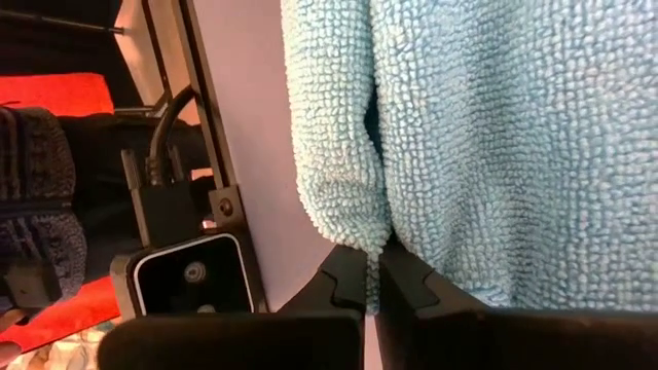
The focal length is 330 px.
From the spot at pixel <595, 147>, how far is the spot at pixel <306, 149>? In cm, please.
Around 7.4 cm, point to point.
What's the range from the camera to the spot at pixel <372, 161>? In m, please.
Looks like 0.094 m.
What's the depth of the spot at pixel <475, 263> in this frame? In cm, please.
10.2 cm or so.
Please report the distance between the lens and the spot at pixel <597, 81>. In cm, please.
8.0 cm from the camera.
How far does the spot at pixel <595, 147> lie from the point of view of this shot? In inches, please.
I'd say 3.2 in.
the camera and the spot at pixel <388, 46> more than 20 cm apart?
no
